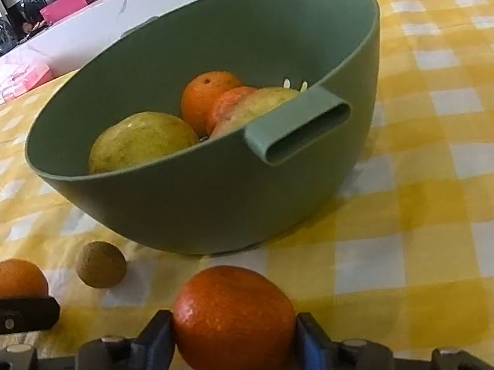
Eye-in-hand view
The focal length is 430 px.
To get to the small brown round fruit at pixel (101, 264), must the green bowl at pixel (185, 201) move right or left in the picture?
left
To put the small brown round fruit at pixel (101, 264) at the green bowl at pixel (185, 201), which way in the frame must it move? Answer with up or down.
up
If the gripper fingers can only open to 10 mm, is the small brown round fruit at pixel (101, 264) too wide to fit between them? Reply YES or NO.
YES
